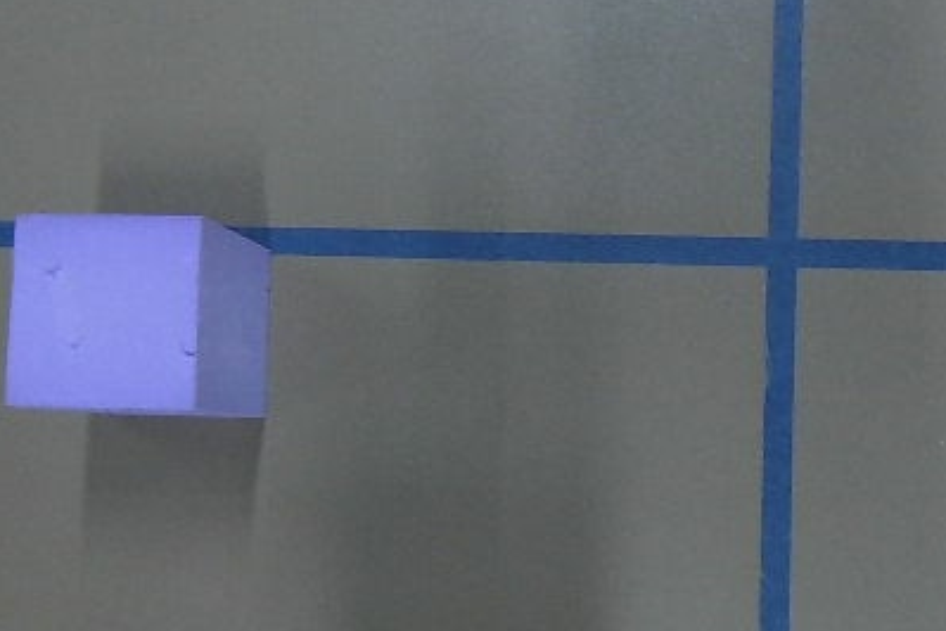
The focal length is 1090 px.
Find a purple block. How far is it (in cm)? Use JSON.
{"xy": [143, 311], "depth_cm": 33.6}
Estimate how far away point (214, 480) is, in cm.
39.0
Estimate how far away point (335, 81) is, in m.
0.399
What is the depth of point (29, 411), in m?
0.400
